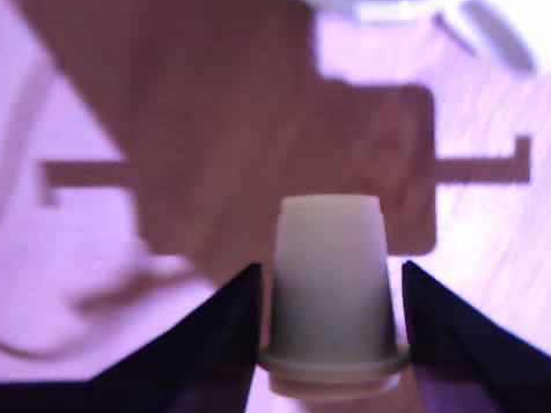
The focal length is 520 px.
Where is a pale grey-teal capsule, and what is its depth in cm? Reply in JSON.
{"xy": [329, 290], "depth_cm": 10.9}
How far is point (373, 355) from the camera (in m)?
0.10
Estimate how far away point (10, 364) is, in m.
0.22
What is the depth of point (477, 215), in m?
0.20
